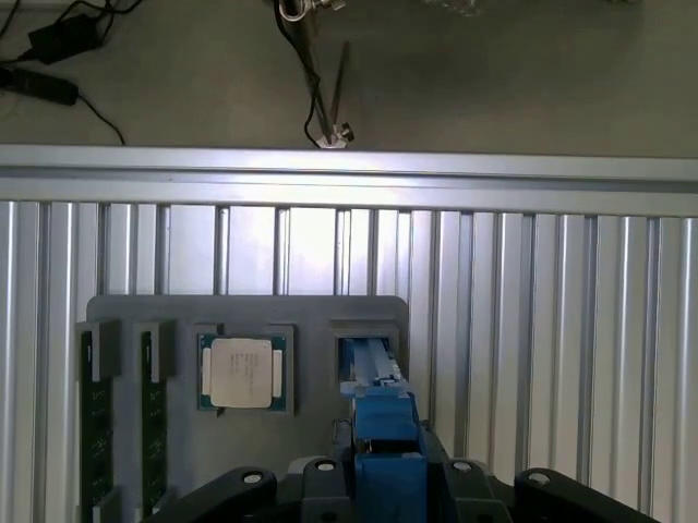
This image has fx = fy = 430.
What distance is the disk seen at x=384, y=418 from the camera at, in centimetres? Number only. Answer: 11.0
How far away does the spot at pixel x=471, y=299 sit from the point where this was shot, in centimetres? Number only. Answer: 27.7
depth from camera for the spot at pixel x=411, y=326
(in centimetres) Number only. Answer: 27.6
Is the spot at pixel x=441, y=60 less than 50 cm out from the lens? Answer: no
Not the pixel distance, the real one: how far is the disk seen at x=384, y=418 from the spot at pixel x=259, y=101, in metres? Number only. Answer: 1.159
